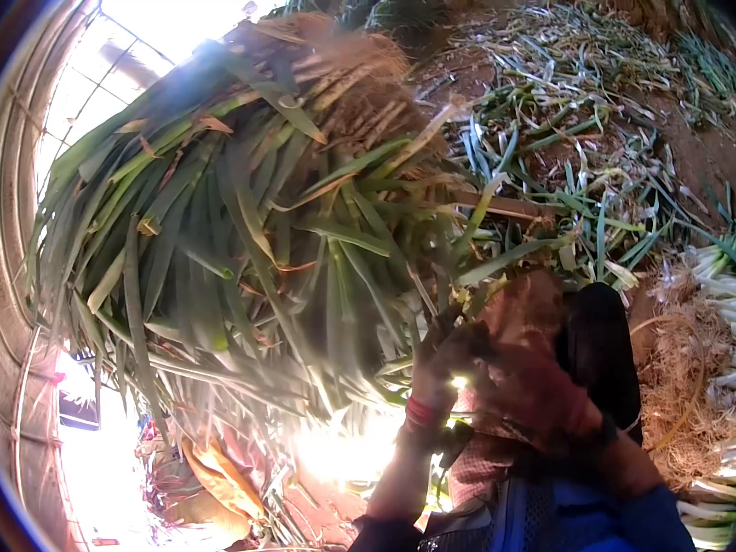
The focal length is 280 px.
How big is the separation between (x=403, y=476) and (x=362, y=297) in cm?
30.3

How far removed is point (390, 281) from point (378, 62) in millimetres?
492

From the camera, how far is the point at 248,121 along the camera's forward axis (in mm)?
484

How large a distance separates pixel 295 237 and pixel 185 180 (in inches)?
9.16

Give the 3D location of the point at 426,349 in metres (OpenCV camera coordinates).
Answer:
(0.070, 0.088, 0.325)

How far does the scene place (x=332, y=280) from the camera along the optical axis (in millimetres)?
497

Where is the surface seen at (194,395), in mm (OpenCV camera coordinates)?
(-373, 248, 475)

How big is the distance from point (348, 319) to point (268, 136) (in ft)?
1.218

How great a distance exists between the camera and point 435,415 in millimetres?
304

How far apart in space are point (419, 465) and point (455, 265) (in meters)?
0.469

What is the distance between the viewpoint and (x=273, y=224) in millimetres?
516

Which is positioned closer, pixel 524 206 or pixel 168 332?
pixel 168 332

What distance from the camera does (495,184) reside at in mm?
655

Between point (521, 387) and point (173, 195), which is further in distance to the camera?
point (173, 195)

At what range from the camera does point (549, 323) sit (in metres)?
0.438

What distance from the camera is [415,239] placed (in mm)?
675

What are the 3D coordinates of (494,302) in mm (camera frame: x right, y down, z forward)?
(273, 58, 563)

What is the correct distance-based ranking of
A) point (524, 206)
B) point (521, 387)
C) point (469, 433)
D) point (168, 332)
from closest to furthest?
point (521, 387) < point (469, 433) < point (168, 332) < point (524, 206)

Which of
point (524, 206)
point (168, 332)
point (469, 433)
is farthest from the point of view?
point (524, 206)

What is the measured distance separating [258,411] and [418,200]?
2.080ft

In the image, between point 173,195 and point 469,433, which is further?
point 173,195

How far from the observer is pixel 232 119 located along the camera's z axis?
1.562ft

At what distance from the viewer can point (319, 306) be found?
0.558 m
